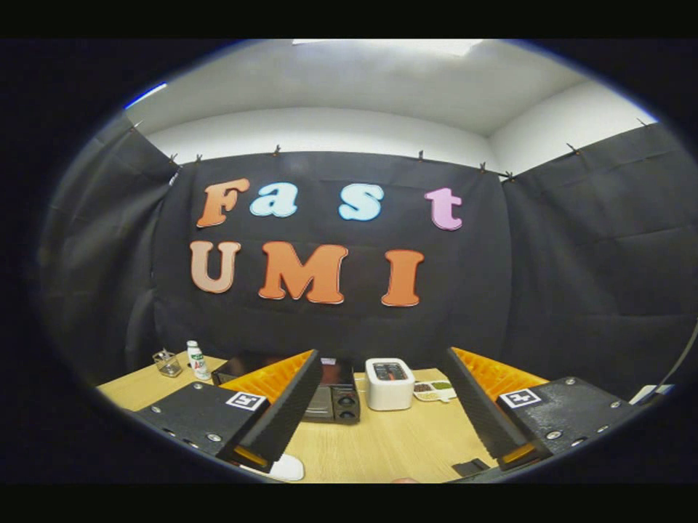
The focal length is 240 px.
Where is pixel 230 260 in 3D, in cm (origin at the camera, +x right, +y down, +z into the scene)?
(-54.9, -1.1, 99.4)

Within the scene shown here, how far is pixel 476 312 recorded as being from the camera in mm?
963

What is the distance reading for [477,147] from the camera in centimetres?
148.8

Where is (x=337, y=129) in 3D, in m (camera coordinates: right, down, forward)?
(-0.118, -1.075, 1.445)

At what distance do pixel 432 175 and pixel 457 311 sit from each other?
77.0cm

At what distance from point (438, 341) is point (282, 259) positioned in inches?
31.19

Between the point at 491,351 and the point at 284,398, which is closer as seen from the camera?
the point at 284,398

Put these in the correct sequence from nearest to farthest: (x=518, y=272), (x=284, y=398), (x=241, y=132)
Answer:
1. (x=284, y=398)
2. (x=518, y=272)
3. (x=241, y=132)

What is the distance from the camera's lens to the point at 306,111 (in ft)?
4.832

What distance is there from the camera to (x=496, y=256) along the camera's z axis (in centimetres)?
100.5

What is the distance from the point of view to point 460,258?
3.279 feet

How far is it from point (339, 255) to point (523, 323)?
3.143 ft

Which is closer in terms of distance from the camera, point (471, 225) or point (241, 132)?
point (471, 225)

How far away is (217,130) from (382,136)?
1.346m

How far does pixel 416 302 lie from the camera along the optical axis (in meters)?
0.970

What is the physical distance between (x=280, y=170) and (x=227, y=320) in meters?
0.844

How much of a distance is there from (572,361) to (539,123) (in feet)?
5.789

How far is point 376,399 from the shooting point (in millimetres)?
552

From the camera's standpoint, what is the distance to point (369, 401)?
576 millimetres

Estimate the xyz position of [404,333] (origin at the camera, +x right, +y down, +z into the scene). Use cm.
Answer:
(23.1, 35.5, 95.0)

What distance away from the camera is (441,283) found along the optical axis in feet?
3.221

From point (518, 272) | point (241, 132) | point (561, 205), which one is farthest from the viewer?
point (241, 132)
